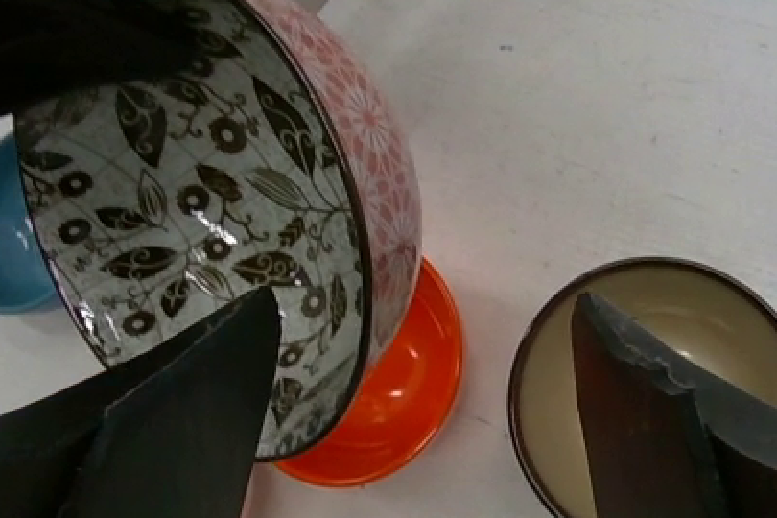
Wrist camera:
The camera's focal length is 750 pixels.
### Estimate the straight-line distance from the gripper tips to the blue bowl at <0, 269>. Round it.
Close to 0.41 meters.

### The brown bowl at <705, 313> on the left side of the tool? (yes/no)
no

### How far ahead of the fingertips is the brown bowl at <705, 313>, measured along the gripper's pointing direction? Round it.
About 0.08 meters.

